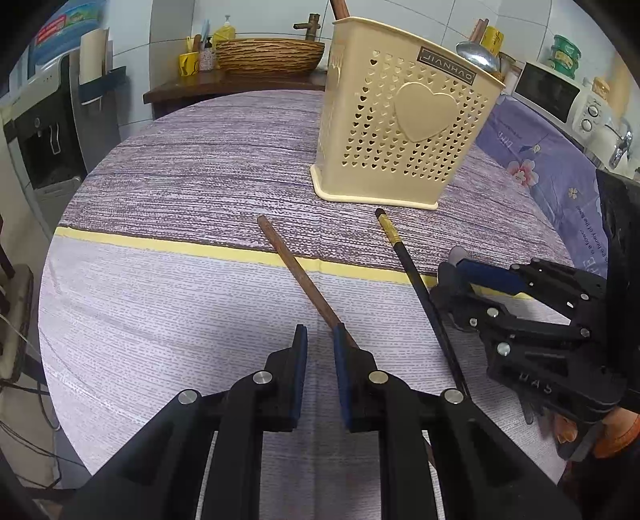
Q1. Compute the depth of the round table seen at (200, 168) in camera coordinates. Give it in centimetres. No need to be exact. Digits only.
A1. 21

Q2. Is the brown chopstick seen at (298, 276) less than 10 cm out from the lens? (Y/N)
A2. N

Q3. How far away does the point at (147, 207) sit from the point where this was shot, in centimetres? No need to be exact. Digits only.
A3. 17

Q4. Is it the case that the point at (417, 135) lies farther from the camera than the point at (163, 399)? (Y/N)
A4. Y

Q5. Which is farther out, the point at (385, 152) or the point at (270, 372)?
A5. point at (385, 152)

